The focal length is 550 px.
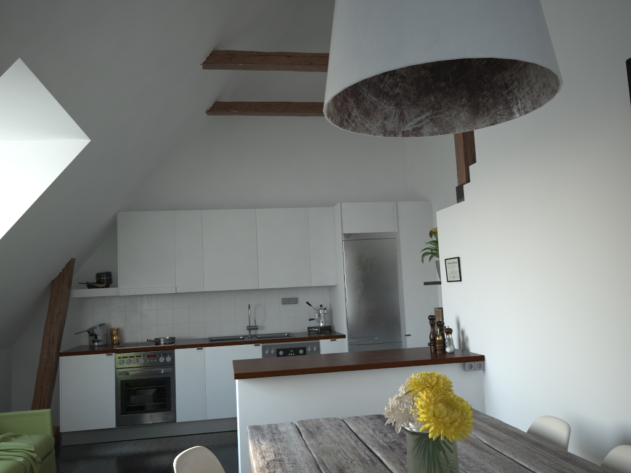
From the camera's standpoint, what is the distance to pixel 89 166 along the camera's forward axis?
4345mm

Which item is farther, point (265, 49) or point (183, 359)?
point (265, 49)

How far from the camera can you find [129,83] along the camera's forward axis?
3.90m

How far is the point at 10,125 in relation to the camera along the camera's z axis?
11.8 feet

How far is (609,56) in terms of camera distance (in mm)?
2439

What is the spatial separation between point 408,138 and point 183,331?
11.9ft

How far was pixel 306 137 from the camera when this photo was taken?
6851mm

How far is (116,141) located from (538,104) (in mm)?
3632

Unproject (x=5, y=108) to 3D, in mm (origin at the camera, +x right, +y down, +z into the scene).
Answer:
(-1854, -769, 3271)

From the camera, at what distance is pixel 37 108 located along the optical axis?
331cm

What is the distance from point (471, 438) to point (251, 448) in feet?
2.95

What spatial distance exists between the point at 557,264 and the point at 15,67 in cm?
294

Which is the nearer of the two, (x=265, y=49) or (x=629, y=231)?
(x=629, y=231)

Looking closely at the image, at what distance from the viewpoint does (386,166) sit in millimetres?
6983

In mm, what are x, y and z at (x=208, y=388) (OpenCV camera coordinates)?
(-1100, 1569, 5623)

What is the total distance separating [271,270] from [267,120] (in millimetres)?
1943

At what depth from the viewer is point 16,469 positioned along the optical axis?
133 inches

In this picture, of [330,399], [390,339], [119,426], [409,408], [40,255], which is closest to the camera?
[409,408]

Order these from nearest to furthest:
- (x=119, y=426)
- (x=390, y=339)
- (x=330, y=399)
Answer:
(x=330, y=399) < (x=119, y=426) < (x=390, y=339)

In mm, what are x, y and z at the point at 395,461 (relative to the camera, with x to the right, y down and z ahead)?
(289, 809, 1963)

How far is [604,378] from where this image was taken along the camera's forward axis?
2.53m

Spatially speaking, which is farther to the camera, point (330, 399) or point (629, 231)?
point (330, 399)

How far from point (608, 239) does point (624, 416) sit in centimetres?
78
